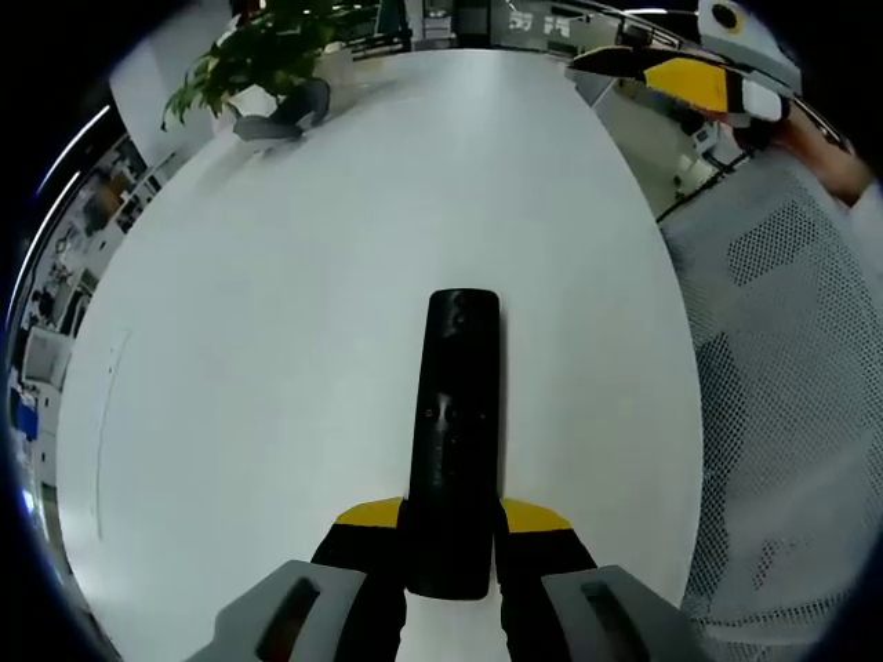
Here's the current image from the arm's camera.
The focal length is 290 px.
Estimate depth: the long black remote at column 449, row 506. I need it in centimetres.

9.9

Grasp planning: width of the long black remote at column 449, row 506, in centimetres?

3.3

